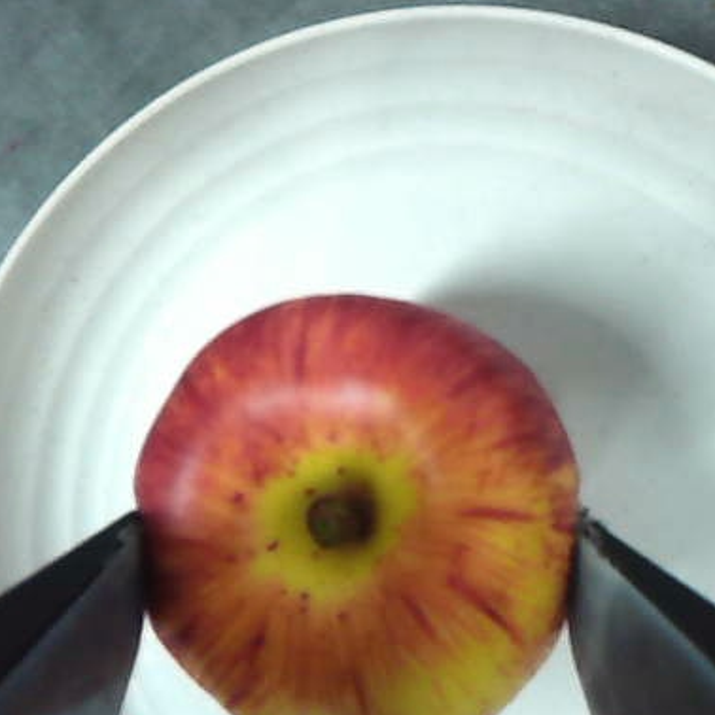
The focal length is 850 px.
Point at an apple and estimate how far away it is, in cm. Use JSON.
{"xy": [358, 485], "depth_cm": 11.3}
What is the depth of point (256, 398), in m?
0.12
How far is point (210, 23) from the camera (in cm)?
19.1
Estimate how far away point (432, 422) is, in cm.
11.3
